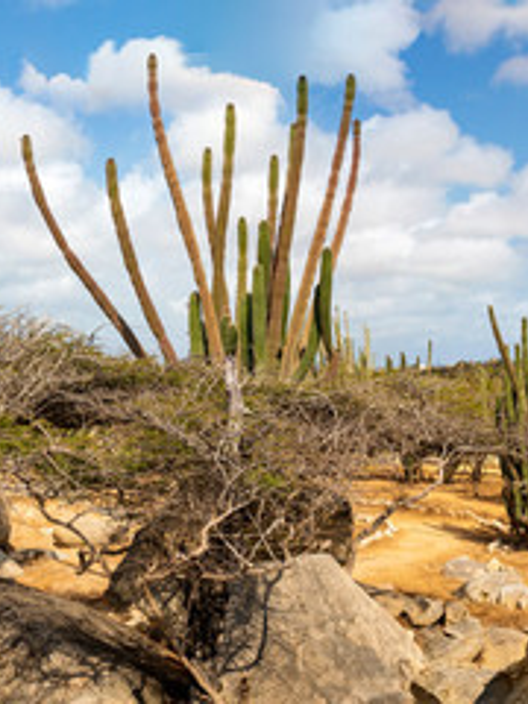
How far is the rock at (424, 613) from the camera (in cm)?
803.1
